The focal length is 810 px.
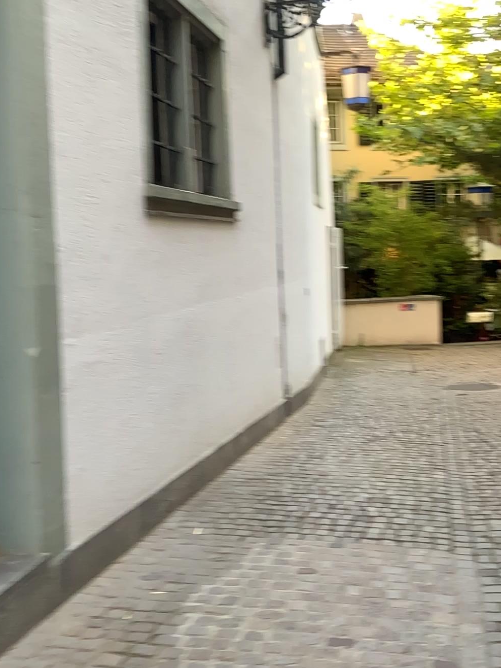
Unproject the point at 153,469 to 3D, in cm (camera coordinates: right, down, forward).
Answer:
(-54, 75, 465)

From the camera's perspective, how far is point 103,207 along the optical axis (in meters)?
4.00

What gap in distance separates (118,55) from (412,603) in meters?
2.97

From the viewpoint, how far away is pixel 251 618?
3.22m

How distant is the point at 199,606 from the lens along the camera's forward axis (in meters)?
3.33

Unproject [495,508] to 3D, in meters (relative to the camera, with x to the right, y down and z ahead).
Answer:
(1.38, 0.98, 4.61)

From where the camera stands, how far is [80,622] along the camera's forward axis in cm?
320

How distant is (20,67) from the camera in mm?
3171

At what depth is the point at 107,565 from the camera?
149 inches

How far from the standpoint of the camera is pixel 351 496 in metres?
4.91

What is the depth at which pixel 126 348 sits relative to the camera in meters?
4.27

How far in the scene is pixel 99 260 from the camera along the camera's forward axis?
3.96 m

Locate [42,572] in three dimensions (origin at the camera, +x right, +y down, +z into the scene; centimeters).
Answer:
(-82, 94, 335)
